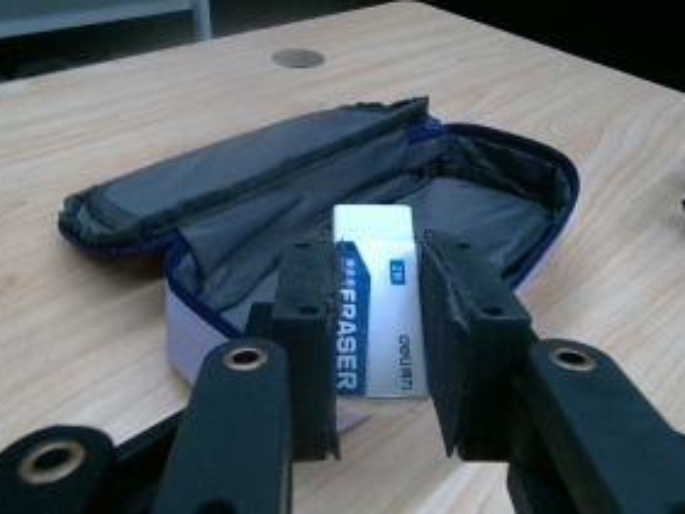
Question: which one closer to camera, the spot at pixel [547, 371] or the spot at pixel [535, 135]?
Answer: the spot at pixel [547, 371]

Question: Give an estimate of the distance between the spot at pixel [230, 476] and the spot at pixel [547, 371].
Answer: around 4 cm

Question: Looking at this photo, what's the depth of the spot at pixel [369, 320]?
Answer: around 10 cm

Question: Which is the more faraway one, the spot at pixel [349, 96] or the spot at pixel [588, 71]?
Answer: the spot at pixel [588, 71]

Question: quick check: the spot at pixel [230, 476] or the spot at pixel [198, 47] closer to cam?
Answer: the spot at pixel [230, 476]

